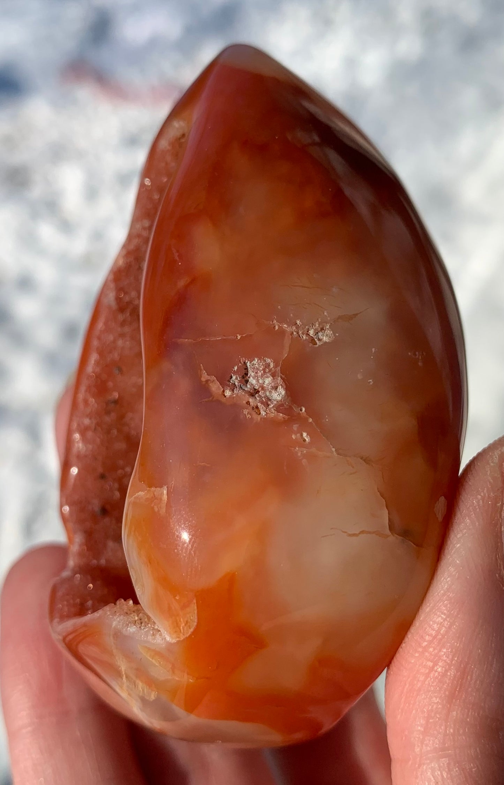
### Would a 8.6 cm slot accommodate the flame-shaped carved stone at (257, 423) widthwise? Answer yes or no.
Yes

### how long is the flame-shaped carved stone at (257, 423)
8.8 cm

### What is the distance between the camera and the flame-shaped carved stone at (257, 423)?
13.9 cm

